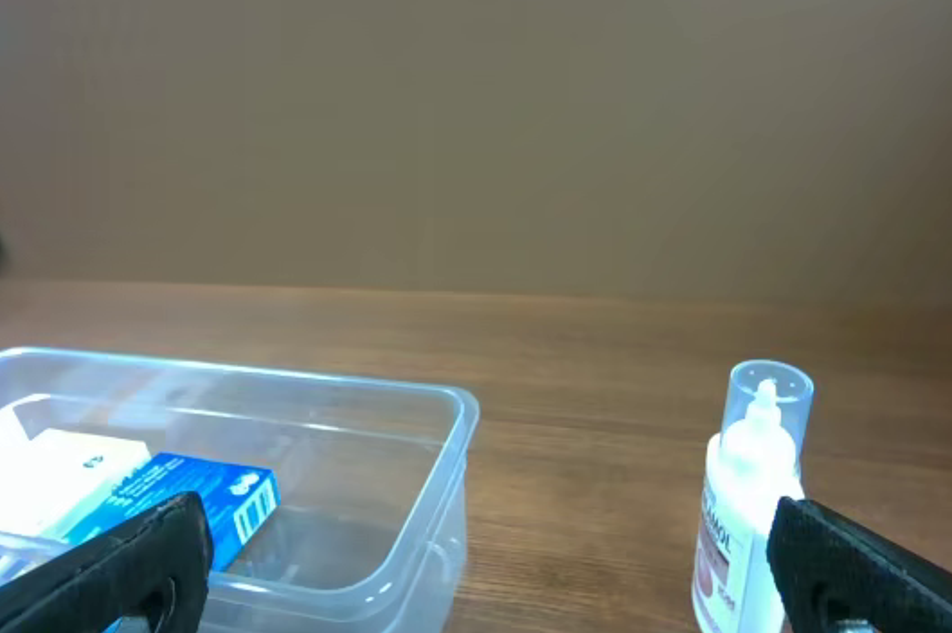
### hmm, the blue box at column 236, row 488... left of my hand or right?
left

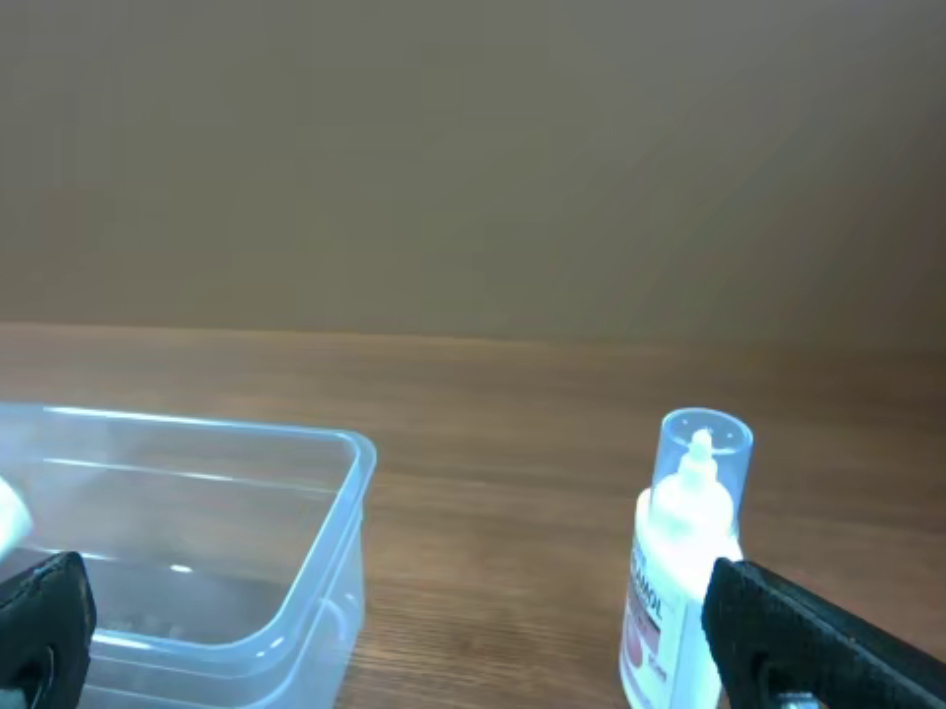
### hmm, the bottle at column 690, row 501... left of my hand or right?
right

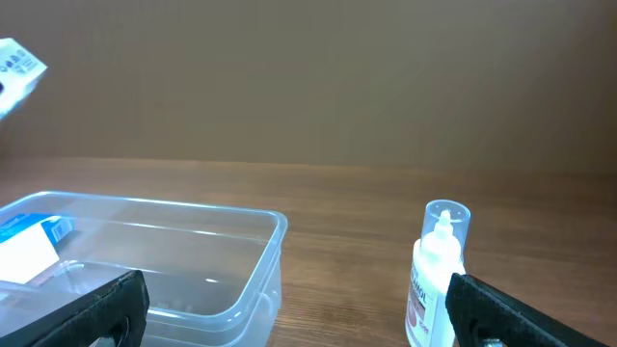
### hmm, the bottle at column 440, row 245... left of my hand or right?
right

